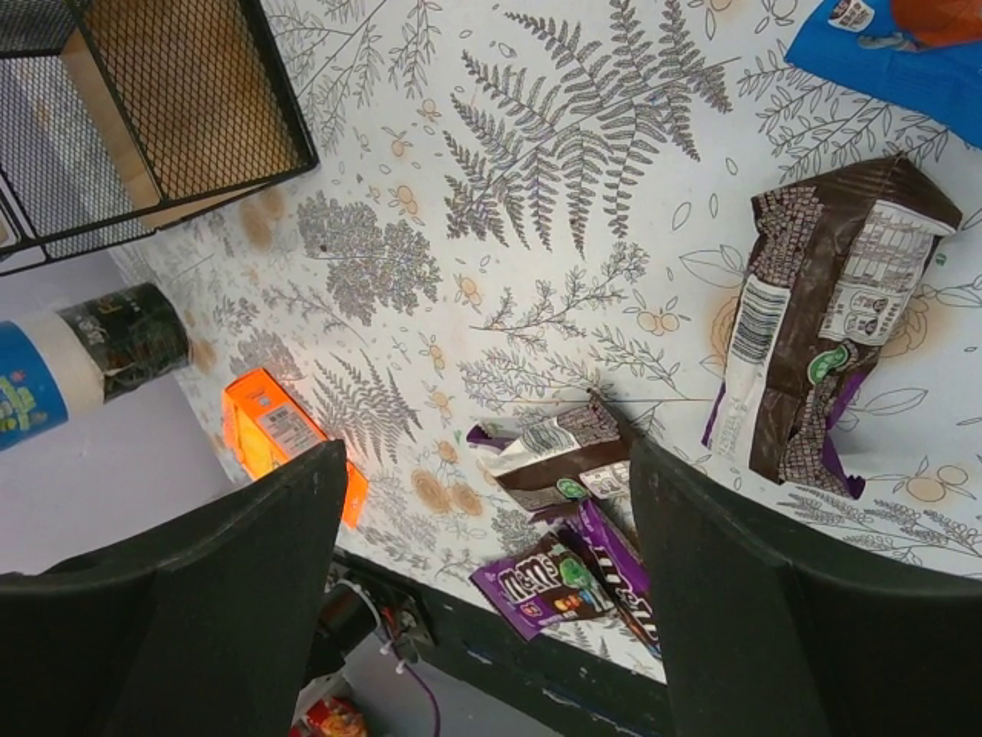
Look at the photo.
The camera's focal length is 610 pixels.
[request] Which of the small purple packet at (543,587) or the blue packet at (906,52) could be slid left, as the camera sees it, without getting any closer to the other?
[reply] The small purple packet.
[request] The blue packet at (906,52) is not as close as the small purple packet at (543,587) to which side edge of the photo, right or left?
[reply] Left.
[request] Someone ordered these by distance from the lens, farthest first: the blue packet at (906,52), then the small purple packet at (543,587). Is that wrong or correct?
[reply] Wrong.
[request] If the brown packet at (844,249) were put where the small purple packet at (543,587) is and the small purple packet at (543,587) where the brown packet at (844,249) is, would the small purple packet at (543,587) be moving toward the camera?
[reply] Yes.
